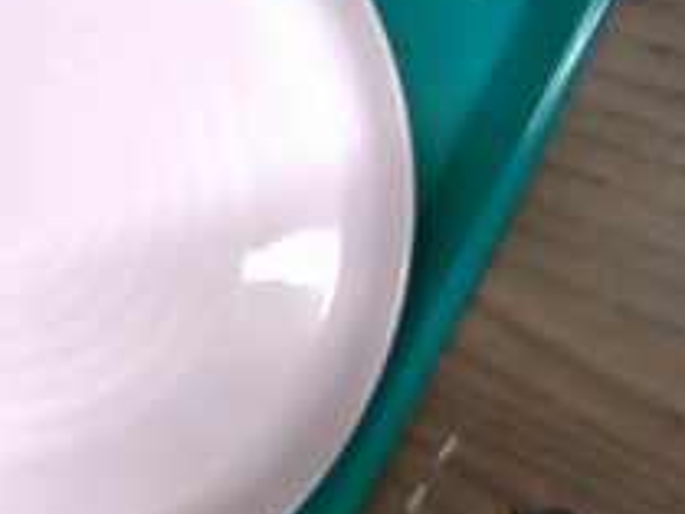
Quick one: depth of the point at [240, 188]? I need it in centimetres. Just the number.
23
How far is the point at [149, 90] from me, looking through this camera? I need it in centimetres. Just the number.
23
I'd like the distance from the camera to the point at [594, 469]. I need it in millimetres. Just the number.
226
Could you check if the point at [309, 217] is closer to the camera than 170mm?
no
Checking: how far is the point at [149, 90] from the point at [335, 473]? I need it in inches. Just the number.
4
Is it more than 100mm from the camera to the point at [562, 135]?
yes
